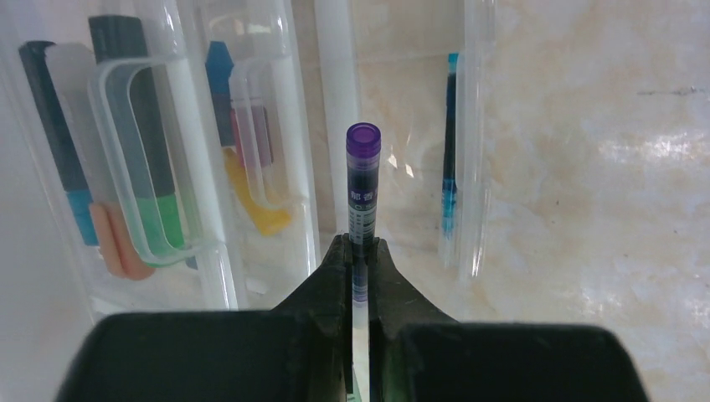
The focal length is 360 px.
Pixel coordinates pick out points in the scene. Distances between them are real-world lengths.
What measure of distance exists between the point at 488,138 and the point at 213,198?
0.543ft

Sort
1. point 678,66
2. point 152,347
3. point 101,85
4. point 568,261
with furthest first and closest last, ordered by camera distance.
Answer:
1. point 568,261
2. point 678,66
3. point 101,85
4. point 152,347

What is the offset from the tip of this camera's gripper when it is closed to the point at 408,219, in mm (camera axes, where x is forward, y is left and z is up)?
(127, -36, 5)

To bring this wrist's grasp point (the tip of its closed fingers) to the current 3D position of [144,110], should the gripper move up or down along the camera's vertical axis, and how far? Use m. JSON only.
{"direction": "up", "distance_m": 0.057}

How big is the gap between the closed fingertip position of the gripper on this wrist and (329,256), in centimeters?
3.4

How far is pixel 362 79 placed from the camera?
0.848ft

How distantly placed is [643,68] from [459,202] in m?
0.123

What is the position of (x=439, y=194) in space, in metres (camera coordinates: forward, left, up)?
(0.257, -0.056, 0.004)

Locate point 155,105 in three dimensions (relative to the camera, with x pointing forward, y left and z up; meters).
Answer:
(0.153, 0.088, 0.040)

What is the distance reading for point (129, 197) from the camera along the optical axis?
0.506 feet

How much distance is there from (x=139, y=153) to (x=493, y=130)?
193 mm

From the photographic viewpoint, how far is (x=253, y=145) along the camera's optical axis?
217 mm

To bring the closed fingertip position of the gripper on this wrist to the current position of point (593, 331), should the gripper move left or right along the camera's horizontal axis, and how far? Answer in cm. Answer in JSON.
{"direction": "right", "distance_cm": 2.1}

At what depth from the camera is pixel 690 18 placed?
167mm

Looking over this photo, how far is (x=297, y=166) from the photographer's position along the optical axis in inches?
8.60

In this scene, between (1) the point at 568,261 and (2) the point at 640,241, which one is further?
(1) the point at 568,261

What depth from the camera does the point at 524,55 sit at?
0.205 meters

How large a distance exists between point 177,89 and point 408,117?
0.482 feet

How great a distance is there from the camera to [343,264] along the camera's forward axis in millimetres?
110

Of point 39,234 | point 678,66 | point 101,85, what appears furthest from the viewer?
point 39,234

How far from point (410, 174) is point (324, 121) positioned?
3.20 inches

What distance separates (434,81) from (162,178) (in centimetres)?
16.8

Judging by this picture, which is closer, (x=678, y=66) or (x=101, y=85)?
(x=101, y=85)

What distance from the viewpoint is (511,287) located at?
253 mm

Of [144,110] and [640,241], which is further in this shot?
[640,241]

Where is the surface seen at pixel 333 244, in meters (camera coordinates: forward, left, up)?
(0.132, 0.010, -0.016)

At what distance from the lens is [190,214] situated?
179 mm
